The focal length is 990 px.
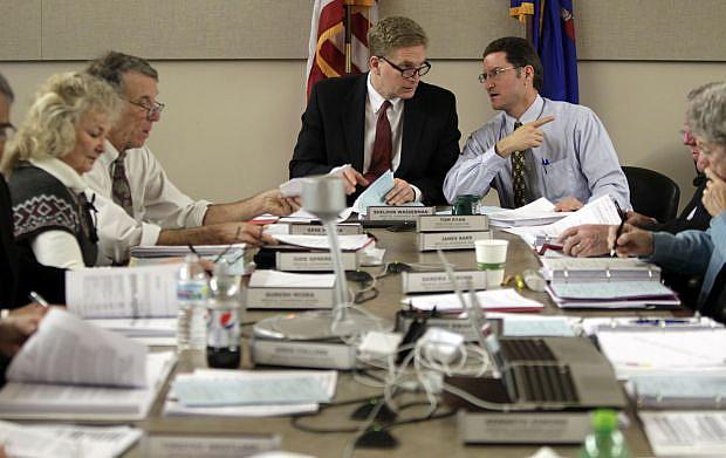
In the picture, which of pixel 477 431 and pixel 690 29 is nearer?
pixel 477 431

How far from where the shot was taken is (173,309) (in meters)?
2.16

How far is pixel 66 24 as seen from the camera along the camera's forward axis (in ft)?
17.5

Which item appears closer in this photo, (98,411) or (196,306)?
(98,411)

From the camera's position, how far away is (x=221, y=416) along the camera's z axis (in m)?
1.52

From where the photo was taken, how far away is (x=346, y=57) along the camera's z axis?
525cm

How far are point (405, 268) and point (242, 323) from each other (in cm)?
75

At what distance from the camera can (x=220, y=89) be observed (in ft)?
17.8

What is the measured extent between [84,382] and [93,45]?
13.2ft

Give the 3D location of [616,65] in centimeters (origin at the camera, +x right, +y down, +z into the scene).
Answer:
(138, -89, 540)

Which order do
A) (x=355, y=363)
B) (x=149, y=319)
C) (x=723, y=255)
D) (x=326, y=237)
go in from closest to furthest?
(x=355, y=363)
(x=149, y=319)
(x=723, y=255)
(x=326, y=237)

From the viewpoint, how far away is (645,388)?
1.57 m

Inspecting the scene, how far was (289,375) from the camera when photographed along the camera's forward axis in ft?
5.50

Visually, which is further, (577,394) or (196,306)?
(196,306)

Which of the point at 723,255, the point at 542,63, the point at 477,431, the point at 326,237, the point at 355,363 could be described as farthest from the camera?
the point at 542,63

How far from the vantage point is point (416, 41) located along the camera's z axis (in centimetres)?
450

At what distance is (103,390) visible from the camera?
63.9 inches

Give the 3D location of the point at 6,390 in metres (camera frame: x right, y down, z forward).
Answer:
(-0.58, 0.26, 1.62)

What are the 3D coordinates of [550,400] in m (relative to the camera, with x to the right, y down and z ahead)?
(0.27, 0.25, 1.44)

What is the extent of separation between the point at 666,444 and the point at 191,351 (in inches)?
35.8

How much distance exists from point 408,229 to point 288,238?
0.71 metres

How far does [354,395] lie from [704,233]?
172 cm

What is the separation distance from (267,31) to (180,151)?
32.3 inches
